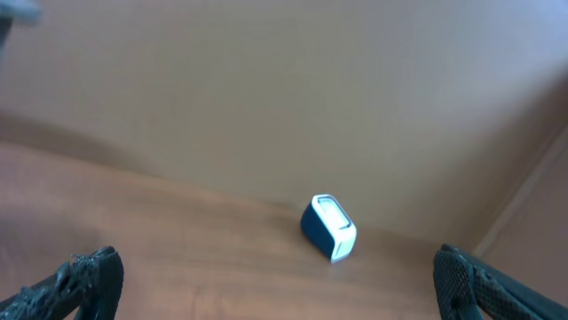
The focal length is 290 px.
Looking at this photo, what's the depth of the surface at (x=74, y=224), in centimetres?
41.7 cm.
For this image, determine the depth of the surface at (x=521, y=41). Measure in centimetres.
66.4 cm.
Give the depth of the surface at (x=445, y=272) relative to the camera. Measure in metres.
0.084 m.
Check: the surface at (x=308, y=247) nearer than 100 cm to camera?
Yes.
